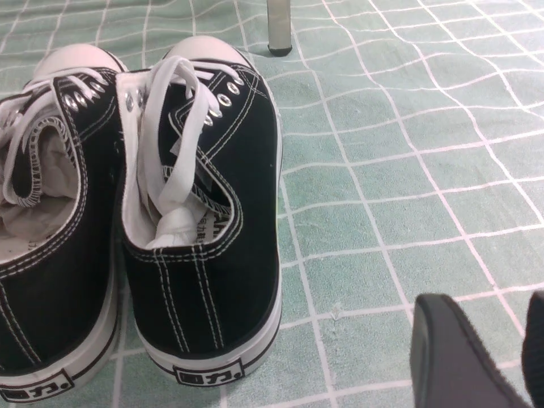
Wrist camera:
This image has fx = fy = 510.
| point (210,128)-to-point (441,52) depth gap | 8.3 inches |
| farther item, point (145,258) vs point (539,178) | point (539,178) |
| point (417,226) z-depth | 11.4 inches |
